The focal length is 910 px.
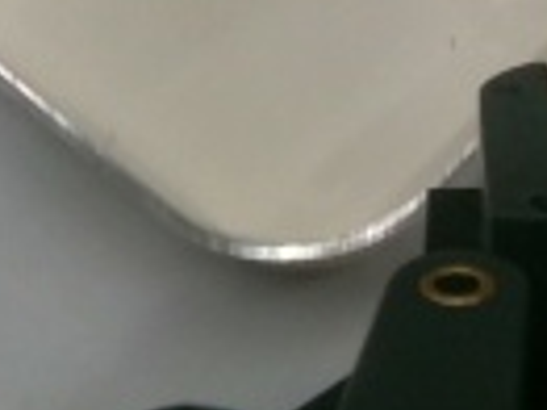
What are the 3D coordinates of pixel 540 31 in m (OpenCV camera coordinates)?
(0.055, -0.036, 0.181)

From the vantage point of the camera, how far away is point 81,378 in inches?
6.21

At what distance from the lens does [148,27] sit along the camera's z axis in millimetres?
196

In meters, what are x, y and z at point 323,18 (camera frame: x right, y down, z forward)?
(0.011, -0.039, 0.191)

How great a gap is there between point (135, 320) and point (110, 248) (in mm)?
15

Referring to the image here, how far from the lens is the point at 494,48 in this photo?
18.1 centimetres

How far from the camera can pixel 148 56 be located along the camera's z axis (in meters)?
0.192

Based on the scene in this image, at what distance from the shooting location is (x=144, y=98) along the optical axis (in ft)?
0.609

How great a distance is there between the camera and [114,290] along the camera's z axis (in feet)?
0.543

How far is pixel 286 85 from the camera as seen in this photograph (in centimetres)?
18.3

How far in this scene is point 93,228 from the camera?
173 millimetres

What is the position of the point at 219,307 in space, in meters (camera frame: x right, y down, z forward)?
(-0.008, 0.017, 0.161)

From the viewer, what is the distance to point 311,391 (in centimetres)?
15.0

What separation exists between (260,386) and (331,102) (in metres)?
0.057
